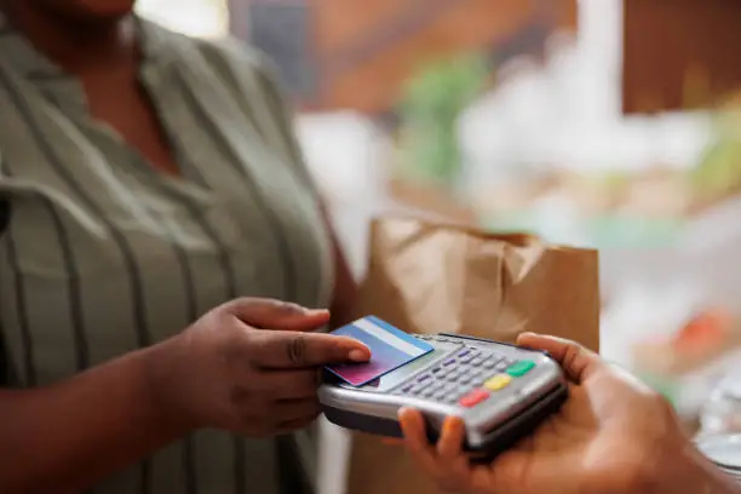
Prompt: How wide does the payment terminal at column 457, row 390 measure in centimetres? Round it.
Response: about 8 cm

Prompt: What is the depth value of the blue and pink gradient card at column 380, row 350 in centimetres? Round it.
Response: about 88 cm

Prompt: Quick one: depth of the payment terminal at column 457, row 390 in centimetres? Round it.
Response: about 82 cm

